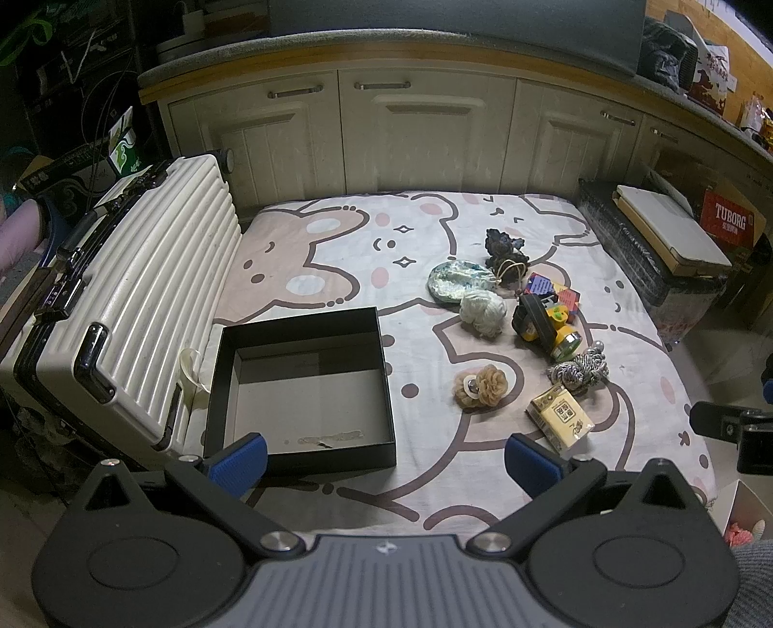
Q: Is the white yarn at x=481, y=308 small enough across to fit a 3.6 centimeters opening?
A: No.
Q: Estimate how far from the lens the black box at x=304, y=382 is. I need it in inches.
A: 17.6 inches.
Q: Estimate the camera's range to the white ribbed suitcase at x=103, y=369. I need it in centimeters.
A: 27.0 centimeters.
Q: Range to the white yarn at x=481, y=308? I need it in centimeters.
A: 46.4 centimeters.
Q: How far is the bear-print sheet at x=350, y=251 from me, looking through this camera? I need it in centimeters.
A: 60.5 centimeters.
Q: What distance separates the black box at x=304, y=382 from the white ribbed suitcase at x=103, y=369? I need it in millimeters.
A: 247 millimeters.
